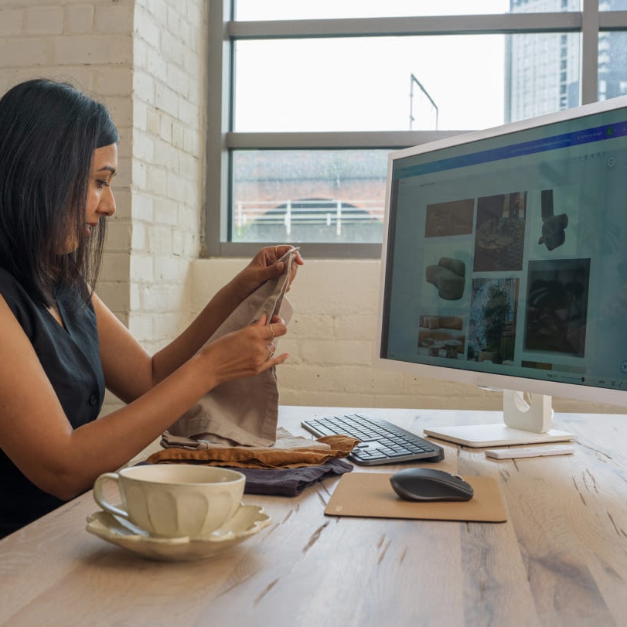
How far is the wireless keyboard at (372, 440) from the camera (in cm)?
122.2
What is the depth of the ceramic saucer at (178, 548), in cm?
67.2
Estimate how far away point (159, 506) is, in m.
0.665
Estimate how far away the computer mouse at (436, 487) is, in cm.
89.2
